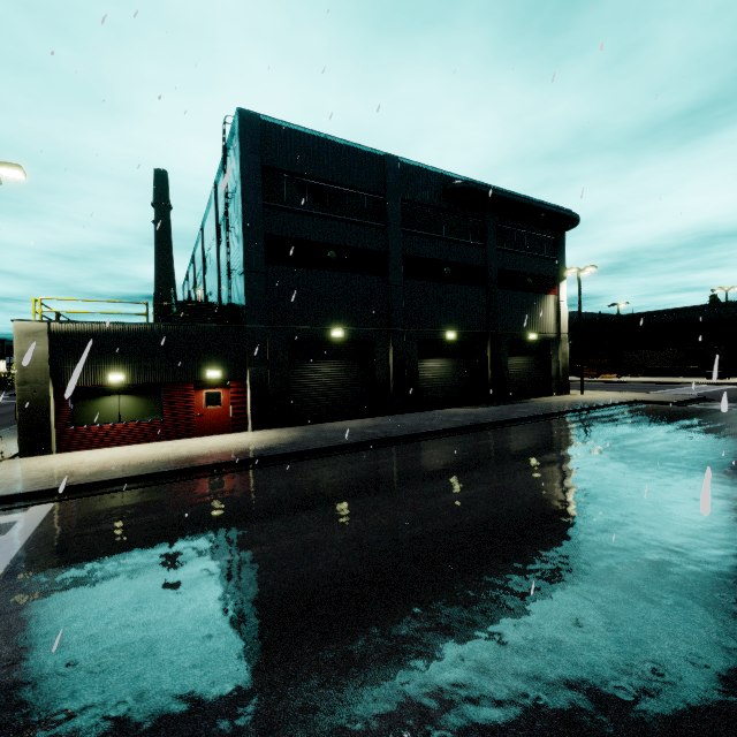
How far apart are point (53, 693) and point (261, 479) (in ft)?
22.5

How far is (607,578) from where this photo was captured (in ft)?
17.2

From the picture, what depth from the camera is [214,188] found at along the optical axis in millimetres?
23906

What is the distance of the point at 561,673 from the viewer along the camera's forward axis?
3.69 meters

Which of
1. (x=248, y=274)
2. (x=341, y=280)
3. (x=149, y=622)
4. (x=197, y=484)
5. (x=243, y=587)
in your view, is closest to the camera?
(x=149, y=622)

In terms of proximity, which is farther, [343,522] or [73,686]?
[343,522]

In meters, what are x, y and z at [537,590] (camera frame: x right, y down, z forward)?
(2.30, 3.02, 5.03)

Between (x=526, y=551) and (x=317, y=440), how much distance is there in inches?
379

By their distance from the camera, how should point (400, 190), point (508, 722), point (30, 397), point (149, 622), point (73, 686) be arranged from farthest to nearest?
point (400, 190), point (30, 397), point (149, 622), point (73, 686), point (508, 722)

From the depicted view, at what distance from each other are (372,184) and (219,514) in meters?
18.9

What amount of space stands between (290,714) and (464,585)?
2.77 m

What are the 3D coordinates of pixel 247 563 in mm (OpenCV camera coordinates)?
(-1968, 3162, 5969)

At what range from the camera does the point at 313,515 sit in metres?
7.83

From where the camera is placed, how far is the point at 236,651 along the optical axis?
13.5 feet

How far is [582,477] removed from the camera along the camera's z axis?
9.73 m

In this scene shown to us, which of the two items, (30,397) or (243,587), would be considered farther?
(30,397)

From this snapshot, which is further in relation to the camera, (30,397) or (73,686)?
(30,397)

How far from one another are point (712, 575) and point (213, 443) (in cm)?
1438

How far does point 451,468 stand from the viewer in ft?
36.1

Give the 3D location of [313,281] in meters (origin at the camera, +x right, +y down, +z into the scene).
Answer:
(-2.81, -4.47, 18.94)

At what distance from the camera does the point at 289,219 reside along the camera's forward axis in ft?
60.1

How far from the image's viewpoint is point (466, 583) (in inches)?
206

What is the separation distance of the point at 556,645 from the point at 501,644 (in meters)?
0.59
